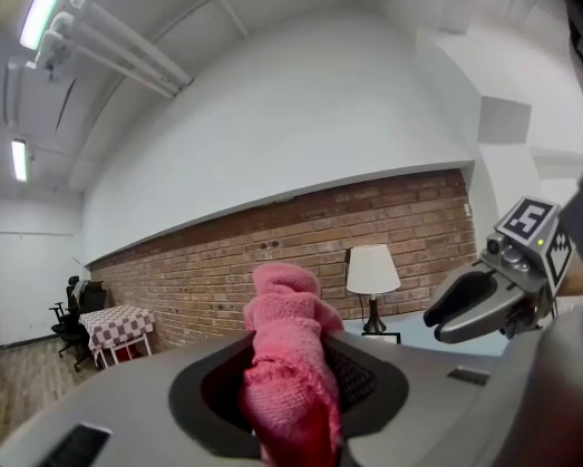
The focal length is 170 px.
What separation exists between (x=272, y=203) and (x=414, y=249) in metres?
0.762

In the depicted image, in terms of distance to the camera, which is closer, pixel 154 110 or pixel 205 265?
pixel 205 265

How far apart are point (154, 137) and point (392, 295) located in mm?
2131

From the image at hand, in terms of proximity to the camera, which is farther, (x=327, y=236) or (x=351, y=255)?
(x=327, y=236)

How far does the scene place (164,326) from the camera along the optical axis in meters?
1.153

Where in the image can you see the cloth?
[290, 367]

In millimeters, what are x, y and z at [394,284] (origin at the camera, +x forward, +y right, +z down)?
(558, 381, 182)

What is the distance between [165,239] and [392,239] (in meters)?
1.596

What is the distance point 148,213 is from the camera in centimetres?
107.8

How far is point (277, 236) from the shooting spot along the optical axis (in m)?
0.915

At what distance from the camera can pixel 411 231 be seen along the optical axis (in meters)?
0.727

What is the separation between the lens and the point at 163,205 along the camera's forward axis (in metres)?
1.020

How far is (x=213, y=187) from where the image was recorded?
0.886 m

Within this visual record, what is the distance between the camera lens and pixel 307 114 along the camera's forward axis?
75.6cm

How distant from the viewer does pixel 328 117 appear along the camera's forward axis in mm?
727

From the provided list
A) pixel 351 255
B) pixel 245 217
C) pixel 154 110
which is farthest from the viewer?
pixel 154 110

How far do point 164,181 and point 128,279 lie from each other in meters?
1.344

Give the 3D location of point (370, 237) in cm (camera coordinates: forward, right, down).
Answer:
(78.3, 38.2, 1.8)
